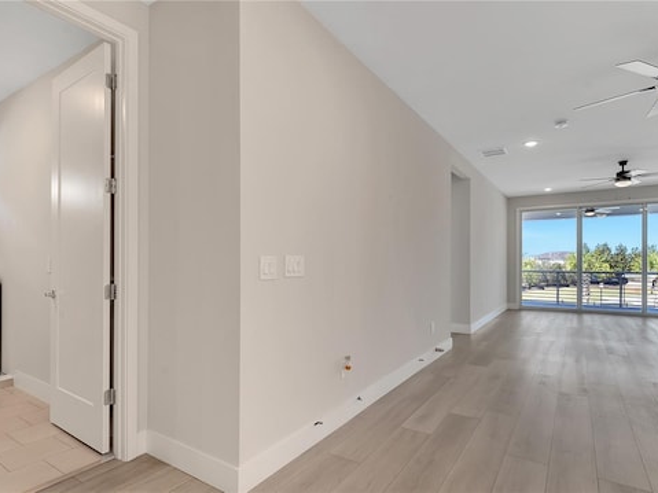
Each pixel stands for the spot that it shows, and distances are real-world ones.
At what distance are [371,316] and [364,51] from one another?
2.09 metres

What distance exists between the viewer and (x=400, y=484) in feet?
6.81

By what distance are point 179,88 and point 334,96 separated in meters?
1.05

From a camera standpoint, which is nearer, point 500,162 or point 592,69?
point 592,69

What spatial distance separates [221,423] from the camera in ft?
6.88

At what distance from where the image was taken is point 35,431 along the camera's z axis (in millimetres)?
2796

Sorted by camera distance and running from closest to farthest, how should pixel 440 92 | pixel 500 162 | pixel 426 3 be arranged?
pixel 426 3 < pixel 440 92 < pixel 500 162

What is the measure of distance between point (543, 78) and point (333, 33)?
6.19 feet

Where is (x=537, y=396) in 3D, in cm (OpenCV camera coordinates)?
(181, 129, 329)

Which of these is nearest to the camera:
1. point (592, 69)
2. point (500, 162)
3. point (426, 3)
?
point (426, 3)

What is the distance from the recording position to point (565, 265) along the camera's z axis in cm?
878

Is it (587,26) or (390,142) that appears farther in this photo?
(390,142)

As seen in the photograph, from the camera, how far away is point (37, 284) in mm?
3479

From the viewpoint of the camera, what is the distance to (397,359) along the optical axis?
12.0 ft

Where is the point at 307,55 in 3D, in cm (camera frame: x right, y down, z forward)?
(-14, -124, 254)

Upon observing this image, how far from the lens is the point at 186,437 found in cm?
225

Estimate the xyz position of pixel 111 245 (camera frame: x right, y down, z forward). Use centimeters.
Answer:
(-132, -1, 245)

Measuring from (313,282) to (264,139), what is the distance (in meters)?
0.95

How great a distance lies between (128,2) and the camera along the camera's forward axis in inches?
94.6

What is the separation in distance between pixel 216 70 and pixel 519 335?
18.6 feet

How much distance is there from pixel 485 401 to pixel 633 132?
3.83 meters

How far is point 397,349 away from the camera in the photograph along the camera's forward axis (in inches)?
144

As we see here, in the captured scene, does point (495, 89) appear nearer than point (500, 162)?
Yes
